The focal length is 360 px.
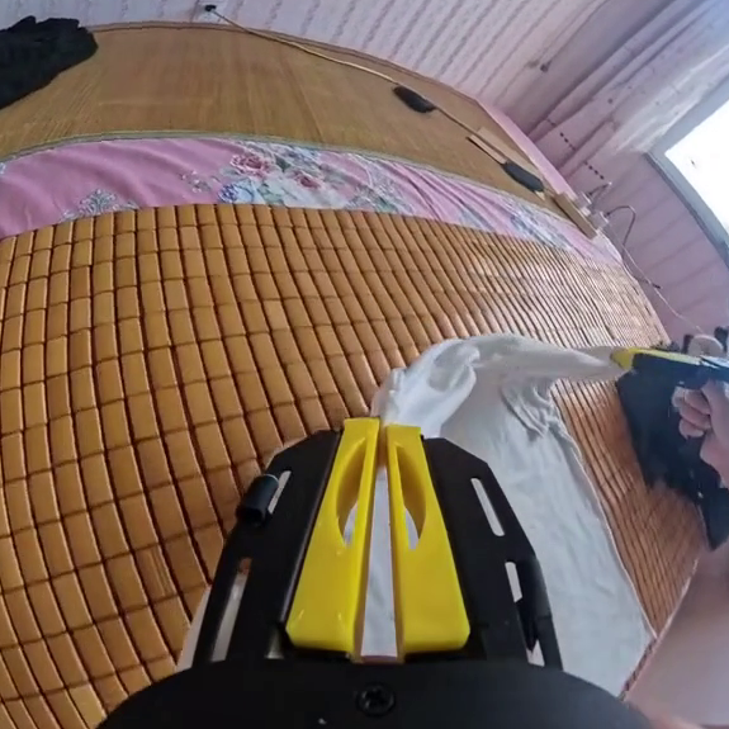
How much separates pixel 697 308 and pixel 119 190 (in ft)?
7.30

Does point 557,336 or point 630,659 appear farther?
point 557,336

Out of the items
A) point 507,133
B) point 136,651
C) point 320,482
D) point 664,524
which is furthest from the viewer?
point 507,133

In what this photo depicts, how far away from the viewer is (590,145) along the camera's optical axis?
1543 millimetres

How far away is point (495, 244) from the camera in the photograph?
2.250ft

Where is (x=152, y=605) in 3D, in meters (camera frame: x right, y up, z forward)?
(-0.166, -0.173, 0.204)

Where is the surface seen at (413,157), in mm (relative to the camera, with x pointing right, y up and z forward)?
(102, 468, 739)

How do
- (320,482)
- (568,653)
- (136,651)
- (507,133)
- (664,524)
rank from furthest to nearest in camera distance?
(507,133)
(664,524)
(568,653)
(136,651)
(320,482)

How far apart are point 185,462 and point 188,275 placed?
20.2cm

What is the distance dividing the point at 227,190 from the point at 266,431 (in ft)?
1.15

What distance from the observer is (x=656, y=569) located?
1.471ft

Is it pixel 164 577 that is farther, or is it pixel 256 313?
pixel 256 313

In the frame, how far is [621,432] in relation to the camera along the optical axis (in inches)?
22.75

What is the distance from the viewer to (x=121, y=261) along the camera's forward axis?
336mm

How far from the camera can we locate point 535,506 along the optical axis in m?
0.39

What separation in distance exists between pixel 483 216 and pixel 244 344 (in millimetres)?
617

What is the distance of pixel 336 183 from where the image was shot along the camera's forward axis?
1.846 feet

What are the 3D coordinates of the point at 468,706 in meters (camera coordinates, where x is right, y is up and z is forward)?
(0.015, -0.051, 0.036)

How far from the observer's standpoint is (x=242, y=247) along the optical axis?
41.1 centimetres

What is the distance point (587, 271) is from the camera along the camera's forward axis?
2.918 feet

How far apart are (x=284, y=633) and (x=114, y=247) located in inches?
16.99

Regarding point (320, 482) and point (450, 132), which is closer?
point (320, 482)

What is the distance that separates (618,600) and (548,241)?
83.1cm
